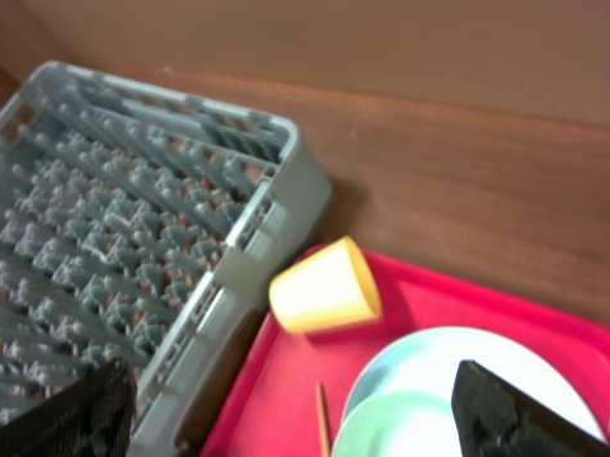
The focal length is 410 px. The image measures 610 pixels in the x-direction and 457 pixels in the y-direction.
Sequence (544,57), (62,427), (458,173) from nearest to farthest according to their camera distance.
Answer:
(62,427), (544,57), (458,173)

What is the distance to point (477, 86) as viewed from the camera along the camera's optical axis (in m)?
0.428

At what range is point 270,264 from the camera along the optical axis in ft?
1.345

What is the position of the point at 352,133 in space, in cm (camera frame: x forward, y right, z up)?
(49.4, 5.7, 11.3)

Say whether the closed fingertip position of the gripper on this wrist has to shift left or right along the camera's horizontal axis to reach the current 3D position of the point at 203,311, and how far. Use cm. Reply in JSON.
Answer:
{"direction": "left", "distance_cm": 8.6}

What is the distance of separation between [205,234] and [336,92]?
24.6cm

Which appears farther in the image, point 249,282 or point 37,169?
point 37,169

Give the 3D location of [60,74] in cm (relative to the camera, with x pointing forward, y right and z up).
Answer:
(58.3, -35.5, 22.4)

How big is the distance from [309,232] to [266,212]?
0.082 m

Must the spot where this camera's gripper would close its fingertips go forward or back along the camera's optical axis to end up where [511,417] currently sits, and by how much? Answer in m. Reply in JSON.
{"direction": "back", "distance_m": 0.024}

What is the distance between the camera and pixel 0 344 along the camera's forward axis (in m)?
0.504

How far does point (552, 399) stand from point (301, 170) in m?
0.277

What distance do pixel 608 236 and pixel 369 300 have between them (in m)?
0.215

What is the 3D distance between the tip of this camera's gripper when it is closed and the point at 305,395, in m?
0.308

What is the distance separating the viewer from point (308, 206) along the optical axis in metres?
0.432

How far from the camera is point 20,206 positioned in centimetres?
58.9

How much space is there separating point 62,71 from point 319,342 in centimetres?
52.5

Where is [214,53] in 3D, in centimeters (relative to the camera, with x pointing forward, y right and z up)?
(58.3, -13.0, 25.0)

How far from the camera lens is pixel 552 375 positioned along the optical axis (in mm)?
311

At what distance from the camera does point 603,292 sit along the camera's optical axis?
0.343m

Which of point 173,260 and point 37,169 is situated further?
point 37,169

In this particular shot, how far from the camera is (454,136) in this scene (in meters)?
0.450

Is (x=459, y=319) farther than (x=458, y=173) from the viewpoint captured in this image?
No

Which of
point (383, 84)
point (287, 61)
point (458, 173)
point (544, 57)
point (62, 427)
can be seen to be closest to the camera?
point (62, 427)

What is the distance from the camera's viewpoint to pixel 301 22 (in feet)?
1.491

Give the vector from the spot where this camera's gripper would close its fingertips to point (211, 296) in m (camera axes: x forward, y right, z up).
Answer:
(0.264, -0.079, -0.025)

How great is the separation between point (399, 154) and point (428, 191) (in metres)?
0.058
